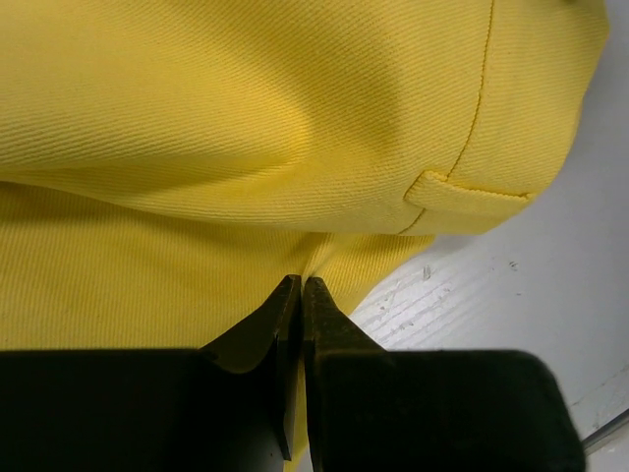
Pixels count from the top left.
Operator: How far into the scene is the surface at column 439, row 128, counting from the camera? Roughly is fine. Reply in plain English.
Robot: 4 in.
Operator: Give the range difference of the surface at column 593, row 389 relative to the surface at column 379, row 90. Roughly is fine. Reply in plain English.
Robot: By about 3 in.
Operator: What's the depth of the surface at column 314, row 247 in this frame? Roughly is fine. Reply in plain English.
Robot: I'd say 6 in.
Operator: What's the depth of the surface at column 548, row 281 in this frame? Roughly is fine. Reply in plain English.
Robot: Depth: 7 in.
